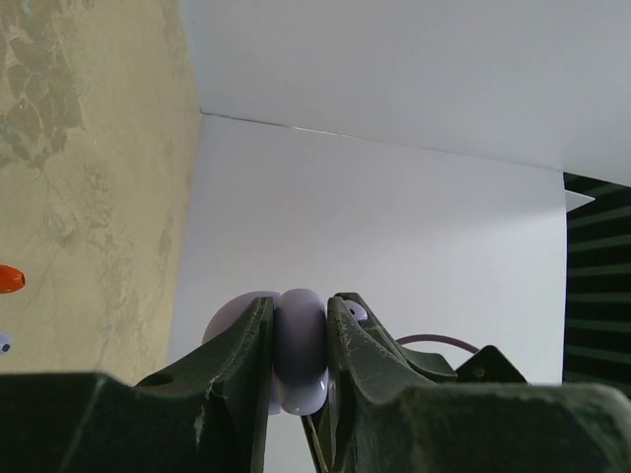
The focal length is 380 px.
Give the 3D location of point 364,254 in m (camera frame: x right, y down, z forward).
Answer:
(0.096, 0.033, 0.843)

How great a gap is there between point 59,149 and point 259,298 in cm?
20.0

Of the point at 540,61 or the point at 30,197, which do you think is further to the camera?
the point at 540,61

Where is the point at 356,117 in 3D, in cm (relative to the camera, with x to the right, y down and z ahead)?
(7.6, -25.8, 81.0)

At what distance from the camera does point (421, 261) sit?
873mm

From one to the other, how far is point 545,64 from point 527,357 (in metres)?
0.645

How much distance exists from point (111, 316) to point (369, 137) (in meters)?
0.678

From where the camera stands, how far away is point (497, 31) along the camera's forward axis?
0.550 metres

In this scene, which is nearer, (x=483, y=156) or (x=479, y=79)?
(x=479, y=79)

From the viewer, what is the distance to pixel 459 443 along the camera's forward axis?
3.0 centimetres

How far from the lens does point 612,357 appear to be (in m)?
1.971

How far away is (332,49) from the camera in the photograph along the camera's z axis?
0.611 meters

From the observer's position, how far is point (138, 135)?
403 millimetres

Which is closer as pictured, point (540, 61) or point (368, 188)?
point (540, 61)

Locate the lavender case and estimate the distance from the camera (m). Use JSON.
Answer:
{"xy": [299, 345], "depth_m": 0.132}

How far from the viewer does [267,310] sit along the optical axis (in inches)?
4.89

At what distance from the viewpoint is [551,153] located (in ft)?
2.962

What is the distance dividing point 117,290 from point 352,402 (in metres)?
0.392
